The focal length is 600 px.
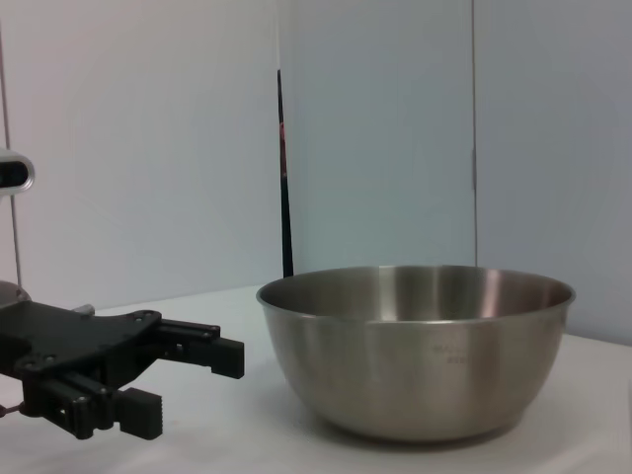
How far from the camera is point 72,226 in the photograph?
32.13 inches

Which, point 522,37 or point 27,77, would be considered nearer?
point 522,37

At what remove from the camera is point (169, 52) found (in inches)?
34.21

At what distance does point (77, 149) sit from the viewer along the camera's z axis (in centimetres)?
80.8

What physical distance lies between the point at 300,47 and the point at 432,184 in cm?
33.7

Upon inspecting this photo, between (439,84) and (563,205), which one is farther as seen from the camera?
(439,84)

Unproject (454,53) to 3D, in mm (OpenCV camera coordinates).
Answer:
(156, -218, 711)

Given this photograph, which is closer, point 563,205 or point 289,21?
point 563,205

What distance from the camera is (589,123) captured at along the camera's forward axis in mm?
597

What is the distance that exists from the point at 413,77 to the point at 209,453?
0.546 metres

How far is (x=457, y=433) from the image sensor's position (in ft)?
1.203

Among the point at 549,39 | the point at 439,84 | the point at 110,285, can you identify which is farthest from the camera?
the point at 110,285

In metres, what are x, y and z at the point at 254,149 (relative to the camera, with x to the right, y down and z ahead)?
(-0.111, -0.144, 0.967)

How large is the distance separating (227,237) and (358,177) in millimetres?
239

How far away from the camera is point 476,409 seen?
360mm

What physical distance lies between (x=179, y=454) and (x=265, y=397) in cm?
10.8

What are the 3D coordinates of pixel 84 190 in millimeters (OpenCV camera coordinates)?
(-324, -66, 819)

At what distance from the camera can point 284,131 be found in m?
1.006

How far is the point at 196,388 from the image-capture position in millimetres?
507

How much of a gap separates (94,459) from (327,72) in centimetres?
66.3

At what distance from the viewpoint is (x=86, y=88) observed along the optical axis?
80.7cm

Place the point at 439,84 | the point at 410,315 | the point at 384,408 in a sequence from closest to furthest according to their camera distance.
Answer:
1. the point at 384,408
2. the point at 410,315
3. the point at 439,84

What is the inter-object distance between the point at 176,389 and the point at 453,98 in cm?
46.1
